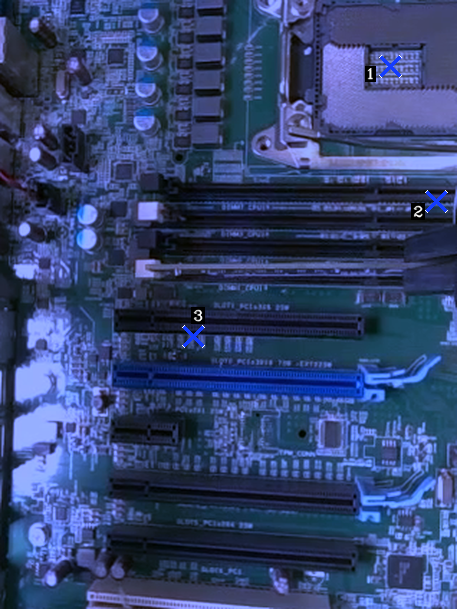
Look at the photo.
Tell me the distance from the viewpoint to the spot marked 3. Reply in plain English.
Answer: 21.4 centimeters or so.
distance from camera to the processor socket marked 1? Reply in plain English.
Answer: I'd say 21.1 centimeters.
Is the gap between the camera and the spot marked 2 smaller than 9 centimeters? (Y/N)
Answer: N
